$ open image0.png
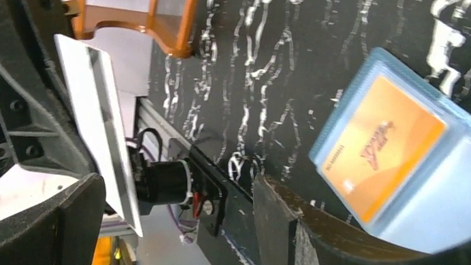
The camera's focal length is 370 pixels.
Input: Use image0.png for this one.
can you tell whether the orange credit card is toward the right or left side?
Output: right
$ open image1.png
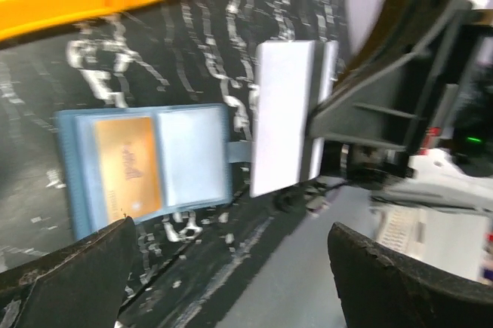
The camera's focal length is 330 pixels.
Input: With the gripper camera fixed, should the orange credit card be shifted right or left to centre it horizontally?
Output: right
